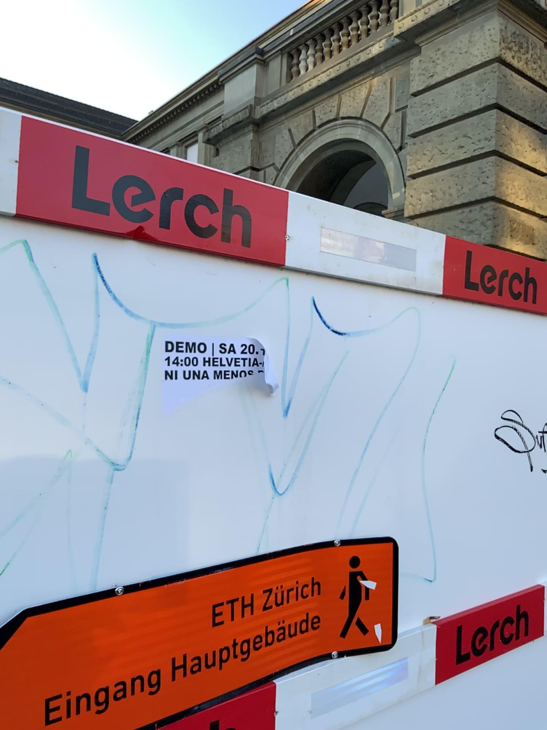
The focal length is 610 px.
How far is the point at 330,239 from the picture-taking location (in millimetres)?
1281

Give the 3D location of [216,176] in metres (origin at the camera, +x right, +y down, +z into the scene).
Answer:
(-0.10, -0.32, 1.09)

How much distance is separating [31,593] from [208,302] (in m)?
0.55

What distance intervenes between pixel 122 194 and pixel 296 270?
1.30 ft

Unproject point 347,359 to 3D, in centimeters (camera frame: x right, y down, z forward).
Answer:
(16, 0, 133)

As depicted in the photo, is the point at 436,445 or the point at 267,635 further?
the point at 436,445

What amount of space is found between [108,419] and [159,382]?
0.36 feet

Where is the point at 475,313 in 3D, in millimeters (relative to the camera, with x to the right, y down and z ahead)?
(547, -117, 1634)

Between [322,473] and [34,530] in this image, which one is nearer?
[34,530]

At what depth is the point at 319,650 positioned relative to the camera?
1.27 m

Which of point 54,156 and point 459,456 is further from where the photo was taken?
point 459,456

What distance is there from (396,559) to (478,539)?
14.5 inches

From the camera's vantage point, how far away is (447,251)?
61.4 inches

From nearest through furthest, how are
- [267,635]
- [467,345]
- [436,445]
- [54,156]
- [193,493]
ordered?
1. [54,156]
2. [193,493]
3. [267,635]
4. [436,445]
5. [467,345]

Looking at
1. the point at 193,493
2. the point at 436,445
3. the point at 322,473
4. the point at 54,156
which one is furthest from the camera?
the point at 436,445

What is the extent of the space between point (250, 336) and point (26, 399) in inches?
17.1

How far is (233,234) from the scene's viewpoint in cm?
113

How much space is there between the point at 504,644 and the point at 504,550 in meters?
0.26

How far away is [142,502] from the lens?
3.39 ft

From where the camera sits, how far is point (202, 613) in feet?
3.57

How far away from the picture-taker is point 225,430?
3.75ft

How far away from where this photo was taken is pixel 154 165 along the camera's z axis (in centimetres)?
102

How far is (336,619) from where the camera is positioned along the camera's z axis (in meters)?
1.29
